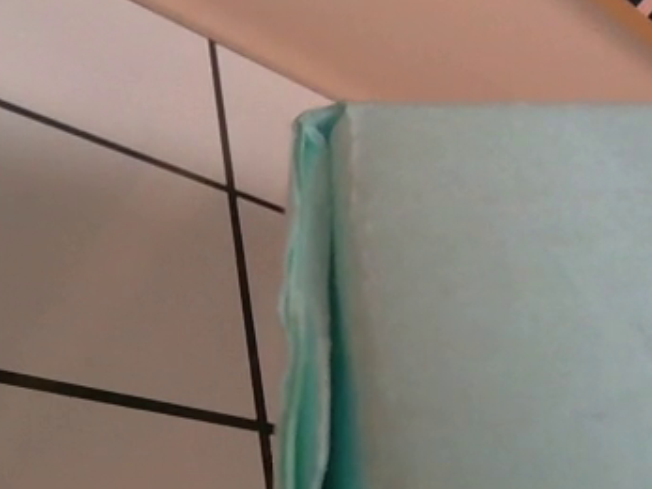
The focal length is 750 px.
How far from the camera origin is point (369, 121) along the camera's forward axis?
54 mm

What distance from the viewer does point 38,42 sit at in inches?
10.57

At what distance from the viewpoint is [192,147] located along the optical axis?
28.6cm

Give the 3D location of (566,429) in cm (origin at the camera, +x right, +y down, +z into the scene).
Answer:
(1.3, 1.0, 3.8)

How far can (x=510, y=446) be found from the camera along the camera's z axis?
0.04 m

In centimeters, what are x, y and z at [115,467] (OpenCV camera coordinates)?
(-5.2, 5.5, 17.9)

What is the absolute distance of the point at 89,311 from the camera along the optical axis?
206 millimetres

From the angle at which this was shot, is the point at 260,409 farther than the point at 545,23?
No

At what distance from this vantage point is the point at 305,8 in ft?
1.25

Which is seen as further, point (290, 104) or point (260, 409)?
point (290, 104)

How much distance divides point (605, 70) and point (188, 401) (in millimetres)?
345

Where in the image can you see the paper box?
(604, 371)

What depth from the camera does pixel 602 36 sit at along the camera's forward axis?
429 mm

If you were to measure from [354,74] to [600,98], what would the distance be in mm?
159

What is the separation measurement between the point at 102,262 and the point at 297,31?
8.17 inches

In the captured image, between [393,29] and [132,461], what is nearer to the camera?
[132,461]

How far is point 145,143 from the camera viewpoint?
0.27m

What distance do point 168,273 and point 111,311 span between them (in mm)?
28
